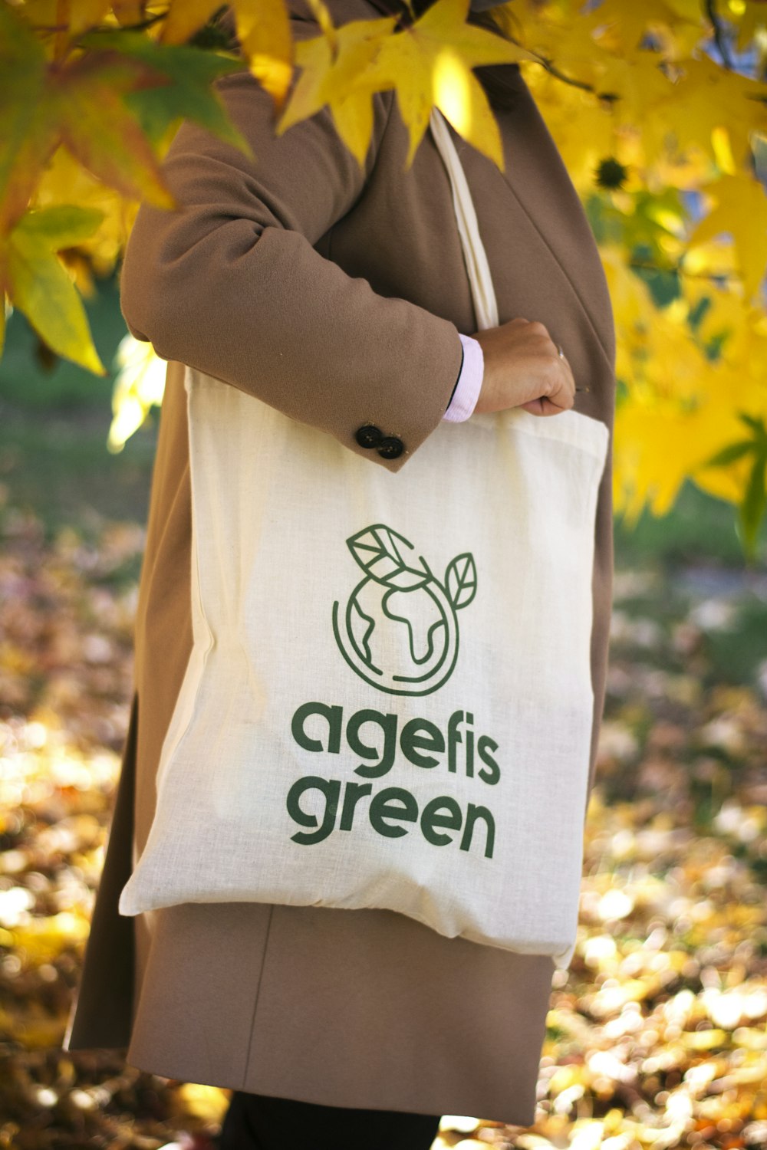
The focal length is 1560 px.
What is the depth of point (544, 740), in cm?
134.1
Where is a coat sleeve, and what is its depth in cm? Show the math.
Position in the image: (280, 282)
Endpoints: (172, 140), (414, 448)
Span in the image = sqrt((414 - 172)^2 + (448 - 140)^2) = 392 px
True span: about 30.5 cm
Distance from the camera = focal length * true span / span in the image = 1560 * 30.5 / 392 = 121.4 cm
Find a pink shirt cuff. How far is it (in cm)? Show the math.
Position in the image: (467, 382)
Endpoints: (458, 422), (476, 340)
Span in the image = sqrt((476 - 458)^2 + (422 - 340)^2) = 84 px
True span: about 7.0 cm
Distance from the camera = focal length * true span / span in the image = 1560 * 7.0 / 84 = 130.0 cm
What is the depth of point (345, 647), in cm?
126.9
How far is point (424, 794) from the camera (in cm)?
127.0
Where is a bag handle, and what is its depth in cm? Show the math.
Position in the image: (465, 225)
Endpoints: (436, 108), (491, 326)
Span in the image = sqrt((491 - 436)^2 + (326 - 108)^2) = 225 px
True span: about 19.3 cm
Distance from the camera = focal length * true span / span in the image = 1560 * 19.3 / 225 = 133.8 cm
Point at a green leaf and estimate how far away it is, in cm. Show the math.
Position in the image: (179, 89)
Endpoints: (94, 31), (251, 149)
Span in the image = sqrt((251 - 94)^2 + (149 - 31)^2) = 196 px
True span: about 12.6 cm
Distance from the camera = focal length * true span / span in the image = 1560 * 12.6 / 196 = 100.3 cm
